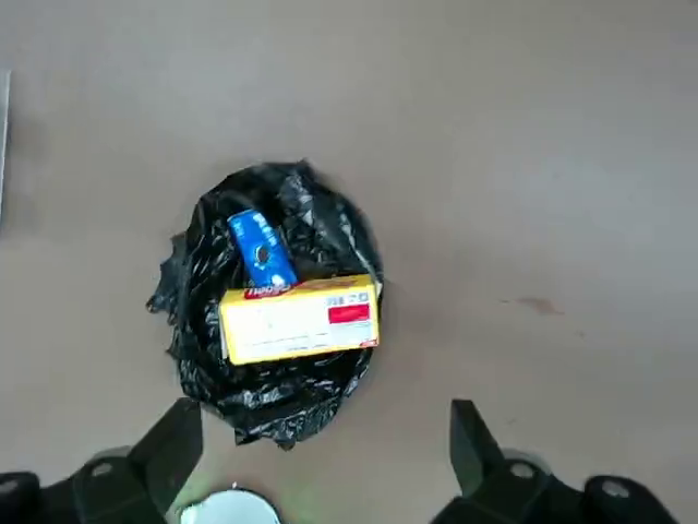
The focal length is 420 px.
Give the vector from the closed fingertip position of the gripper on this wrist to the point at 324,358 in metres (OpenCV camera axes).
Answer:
(-0.032, 0.086, 0.482)

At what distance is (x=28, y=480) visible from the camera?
0.094m

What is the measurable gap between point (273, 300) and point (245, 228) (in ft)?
0.329

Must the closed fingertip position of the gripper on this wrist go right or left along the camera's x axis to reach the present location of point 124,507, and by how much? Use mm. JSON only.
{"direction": "left", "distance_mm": 33}

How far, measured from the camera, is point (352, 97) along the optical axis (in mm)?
571

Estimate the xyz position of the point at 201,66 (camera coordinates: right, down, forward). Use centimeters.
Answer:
(-19.9, -26.9, 56.0)

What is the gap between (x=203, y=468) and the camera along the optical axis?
0.710 m

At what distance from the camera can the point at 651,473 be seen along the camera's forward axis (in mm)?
723

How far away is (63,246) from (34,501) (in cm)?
63.9

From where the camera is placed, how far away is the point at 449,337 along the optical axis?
659 mm

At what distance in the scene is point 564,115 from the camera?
580 millimetres

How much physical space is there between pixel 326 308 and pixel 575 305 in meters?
0.390

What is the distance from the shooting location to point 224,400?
1.994ft

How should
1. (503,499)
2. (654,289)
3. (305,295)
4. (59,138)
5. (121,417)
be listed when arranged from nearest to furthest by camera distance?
1. (503,499)
2. (305,295)
3. (59,138)
4. (654,289)
5. (121,417)

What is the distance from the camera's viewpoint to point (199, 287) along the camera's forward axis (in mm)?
598

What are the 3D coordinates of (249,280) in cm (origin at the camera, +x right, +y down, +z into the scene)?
(-15.0, 1.8, 62.4)

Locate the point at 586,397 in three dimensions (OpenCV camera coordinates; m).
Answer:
(0.385, 0.212, 0.686)

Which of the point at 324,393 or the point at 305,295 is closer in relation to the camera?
the point at 305,295

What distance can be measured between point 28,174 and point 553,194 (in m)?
0.747

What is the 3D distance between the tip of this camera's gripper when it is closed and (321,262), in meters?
0.396

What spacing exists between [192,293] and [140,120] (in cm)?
24.7

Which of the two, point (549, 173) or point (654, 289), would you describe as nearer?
point (549, 173)

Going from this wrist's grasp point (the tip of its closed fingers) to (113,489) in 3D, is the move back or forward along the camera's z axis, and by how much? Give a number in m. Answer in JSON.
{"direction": "back", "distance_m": 0.068}

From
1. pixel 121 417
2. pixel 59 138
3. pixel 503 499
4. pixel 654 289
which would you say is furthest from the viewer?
pixel 121 417

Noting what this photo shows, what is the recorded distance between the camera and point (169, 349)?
61.0 centimetres

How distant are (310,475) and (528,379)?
1.301ft
